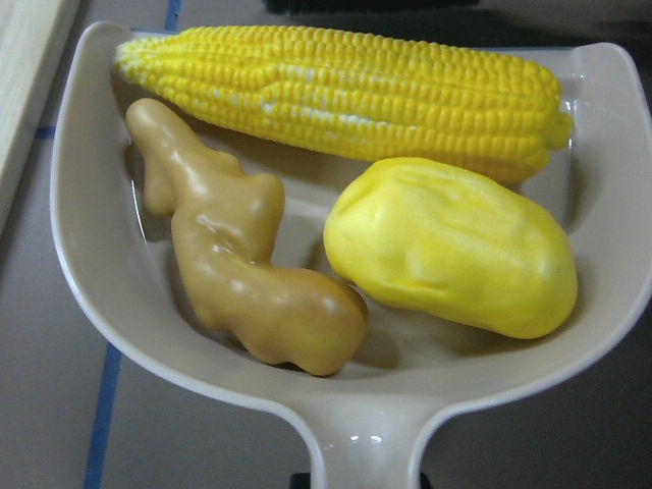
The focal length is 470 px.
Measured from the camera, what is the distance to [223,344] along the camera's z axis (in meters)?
0.177

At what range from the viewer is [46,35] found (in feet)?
0.984

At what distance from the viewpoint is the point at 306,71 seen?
0.180 metres

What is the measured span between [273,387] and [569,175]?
0.548 ft

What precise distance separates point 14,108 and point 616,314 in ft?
1.073

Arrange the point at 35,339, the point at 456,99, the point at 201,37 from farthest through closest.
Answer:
the point at 35,339 > the point at 201,37 > the point at 456,99

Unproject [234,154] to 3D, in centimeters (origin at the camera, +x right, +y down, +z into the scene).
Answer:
(-4.3, -4.4, 22.2)

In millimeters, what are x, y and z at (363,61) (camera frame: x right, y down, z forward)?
(14, -70, 180)

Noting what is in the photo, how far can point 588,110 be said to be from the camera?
21.8 centimetres

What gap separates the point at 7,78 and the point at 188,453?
0.250 meters

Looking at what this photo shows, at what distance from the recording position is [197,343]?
0.171 m

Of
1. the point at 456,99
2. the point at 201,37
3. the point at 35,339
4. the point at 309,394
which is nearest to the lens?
the point at 309,394

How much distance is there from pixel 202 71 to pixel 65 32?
0.183 metres

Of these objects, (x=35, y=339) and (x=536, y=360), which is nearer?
(x=536, y=360)

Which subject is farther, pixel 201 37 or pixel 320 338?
pixel 201 37

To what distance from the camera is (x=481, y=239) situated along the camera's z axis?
0.503 feet

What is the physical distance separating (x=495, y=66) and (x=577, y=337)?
4.07 inches

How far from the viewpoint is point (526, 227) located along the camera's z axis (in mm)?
157

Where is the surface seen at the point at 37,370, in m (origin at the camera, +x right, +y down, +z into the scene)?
(-0.149, 0.064, 0.244)

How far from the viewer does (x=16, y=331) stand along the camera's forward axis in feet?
0.820

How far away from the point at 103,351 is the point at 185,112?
0.131m

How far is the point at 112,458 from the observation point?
0.750 feet
